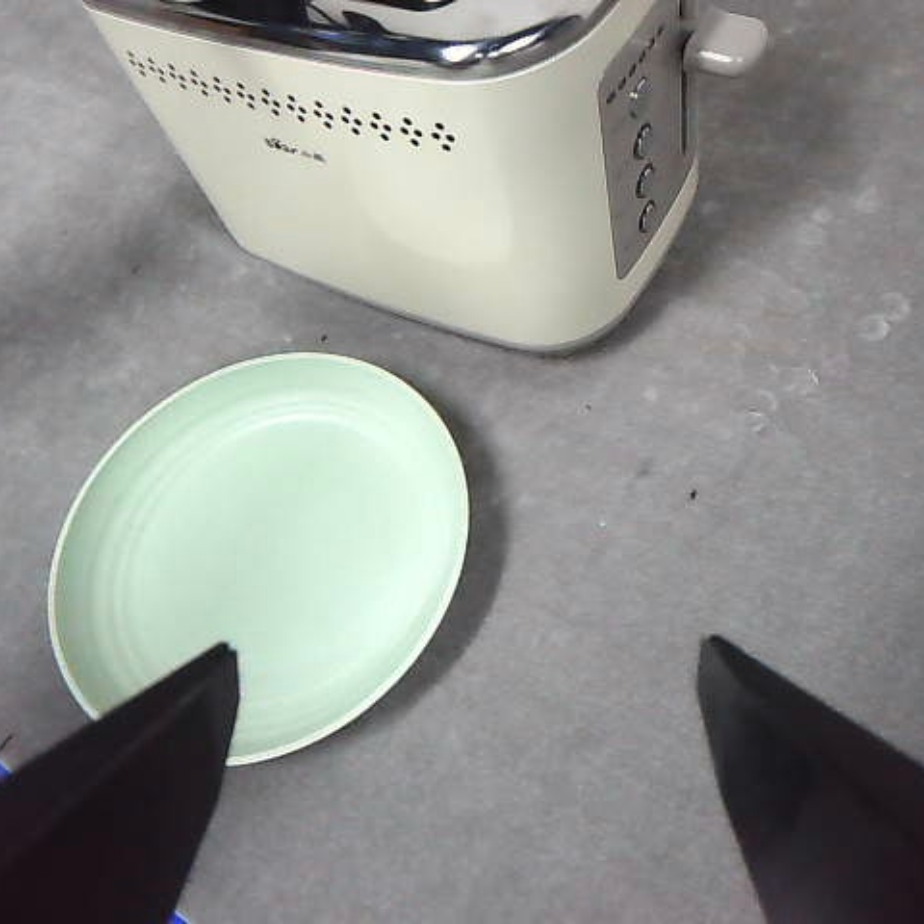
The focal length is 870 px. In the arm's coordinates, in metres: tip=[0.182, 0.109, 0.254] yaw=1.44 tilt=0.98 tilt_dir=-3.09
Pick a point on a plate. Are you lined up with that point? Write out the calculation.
Plate: pixel (280, 514)
Going straight down, the gripper lands at: (634, 890)
Offset right in the image ≈ -0.152 m
Offset up in the image ≈ 0.164 m
Image right, in the arm's axes = (cos(yaw), sin(yaw)) = (cos(1.44), sin(1.44)) = (0.130, 0.991)
Image up, in the arm's axes = (-sin(yaw), cos(yaw)) = (-0.991, 0.130)
Move = offset right × image right + offset up × image up = -0.152 × (0.130, 0.991) + 0.164 × (-0.991, 0.130) = (-0.182, -0.129) m
Target = tip + move = (0.182, 0.109) + (-0.182, -0.129) = (0.000, -0.020) m
Length of the move = √((-0.182)² + (-0.129)²) = 0.223 m
Lined up (within 0.02 m)? 0.223 ≥ 0.02, so no
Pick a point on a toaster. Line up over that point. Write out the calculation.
Toaster: pixel (493, 183)
Going straight down, the gripper lands at: (634, 890)
Offset right in the image ≈ -0.017 m
Offset up in the image ≈ 0.225 m
Image right, in the arm's axes = (cos(yaw), sin(yaw)) = (cos(1.44), sin(1.44)) = (0.130, 0.991)
Image up, in the arm's axes = (-sin(yaw), cos(yaw)) = (-0.991, 0.130)
Move = offset right × image right + offset up × image up = -0.017 × (0.130, 0.991) + 0.225 × (-0.991, 0.130) = (-0.225, 0.012) m
Target = tip + move = (0.182, 0.109) + (-0.225, 0.012) = (-0.043, 0.121) m
Length of the move = √((-0.225)² + 0.012²) = 0.225 m
Lined up before moving (within 0.02 m)? 0.225 ≥ 0.02, so no
